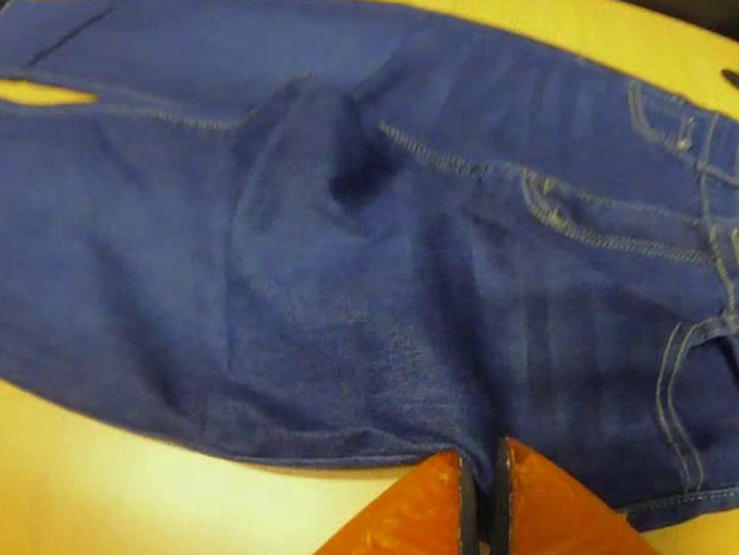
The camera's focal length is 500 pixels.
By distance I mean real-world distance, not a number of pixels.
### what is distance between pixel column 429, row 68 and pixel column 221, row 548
~32.2 cm.

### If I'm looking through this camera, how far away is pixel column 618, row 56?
~34.3 cm.

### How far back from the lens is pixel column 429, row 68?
~29.1 cm.

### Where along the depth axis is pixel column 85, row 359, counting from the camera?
~18.9 cm.

